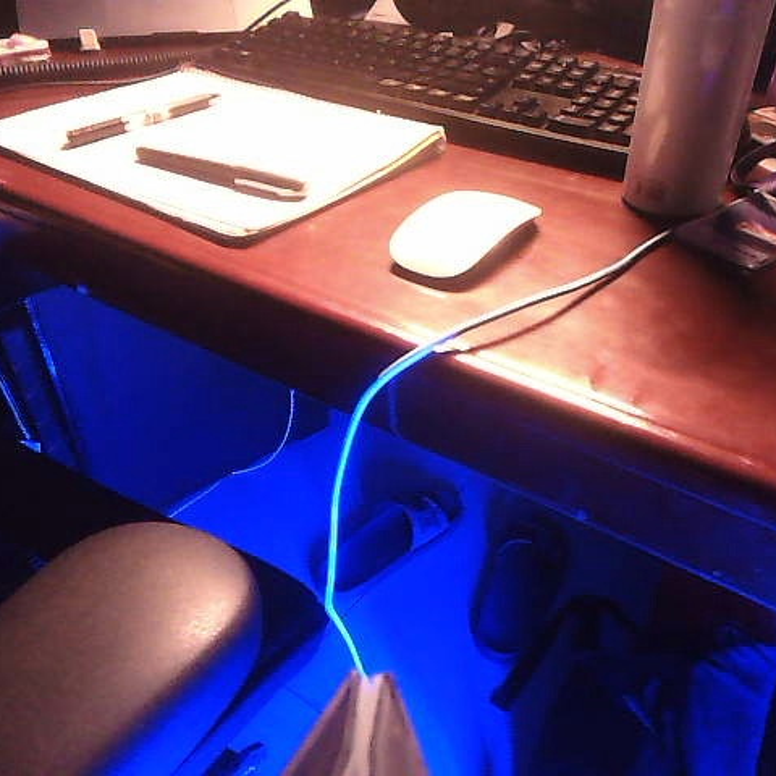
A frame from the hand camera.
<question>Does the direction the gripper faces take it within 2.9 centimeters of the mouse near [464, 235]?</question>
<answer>nope</answer>
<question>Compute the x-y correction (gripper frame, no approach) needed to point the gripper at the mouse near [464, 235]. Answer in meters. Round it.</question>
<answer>You'd move 0.02 meters to the right and 0.05 meters down.</answer>
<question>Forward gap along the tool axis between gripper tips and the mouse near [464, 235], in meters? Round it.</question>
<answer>Around 0.35 meters to go.</answer>
